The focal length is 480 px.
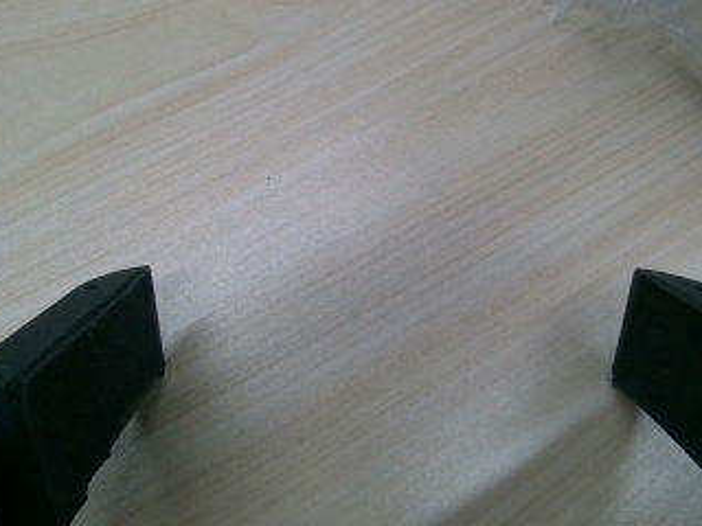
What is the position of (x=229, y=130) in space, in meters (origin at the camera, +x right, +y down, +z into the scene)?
(-0.032, -0.034, 0.123)

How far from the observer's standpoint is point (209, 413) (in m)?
0.094

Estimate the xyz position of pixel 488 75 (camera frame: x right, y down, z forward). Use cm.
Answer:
(3.8, -5.2, 13.2)

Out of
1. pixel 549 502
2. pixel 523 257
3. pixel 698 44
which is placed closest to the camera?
pixel 549 502

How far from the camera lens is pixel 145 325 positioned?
0.081 meters

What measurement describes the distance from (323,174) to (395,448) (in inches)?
2.55

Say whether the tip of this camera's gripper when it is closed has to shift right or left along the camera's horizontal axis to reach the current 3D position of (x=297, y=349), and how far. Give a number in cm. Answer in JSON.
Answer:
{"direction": "left", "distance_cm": 1.9}

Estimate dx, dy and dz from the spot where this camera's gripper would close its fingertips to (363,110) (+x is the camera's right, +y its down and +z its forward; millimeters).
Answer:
(-5, -48, 12)

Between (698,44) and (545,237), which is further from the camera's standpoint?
(698,44)

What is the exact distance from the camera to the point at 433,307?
10.3cm

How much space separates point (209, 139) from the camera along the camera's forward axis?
0.121 m

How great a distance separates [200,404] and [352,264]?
0.141 ft

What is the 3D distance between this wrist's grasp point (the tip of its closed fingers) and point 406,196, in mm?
24

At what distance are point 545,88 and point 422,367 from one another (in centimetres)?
8.5

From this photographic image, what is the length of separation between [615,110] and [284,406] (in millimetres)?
113

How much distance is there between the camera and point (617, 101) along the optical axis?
0.128 meters

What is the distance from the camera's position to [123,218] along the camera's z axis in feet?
0.366

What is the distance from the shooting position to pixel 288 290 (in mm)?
104

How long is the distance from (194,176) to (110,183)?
0.067 ft

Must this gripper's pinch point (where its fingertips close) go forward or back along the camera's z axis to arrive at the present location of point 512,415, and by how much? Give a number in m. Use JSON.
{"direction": "back", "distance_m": 0.020}

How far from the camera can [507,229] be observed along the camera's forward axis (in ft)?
0.365

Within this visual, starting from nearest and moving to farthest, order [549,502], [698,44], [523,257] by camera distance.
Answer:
[549,502], [523,257], [698,44]

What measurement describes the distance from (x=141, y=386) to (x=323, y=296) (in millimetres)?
41

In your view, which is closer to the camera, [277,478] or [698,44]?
[277,478]

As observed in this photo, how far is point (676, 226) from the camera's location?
11.2 cm

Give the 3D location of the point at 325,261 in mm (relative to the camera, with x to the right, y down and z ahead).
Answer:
(-6, 0, 107)

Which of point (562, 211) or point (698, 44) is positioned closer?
point (562, 211)
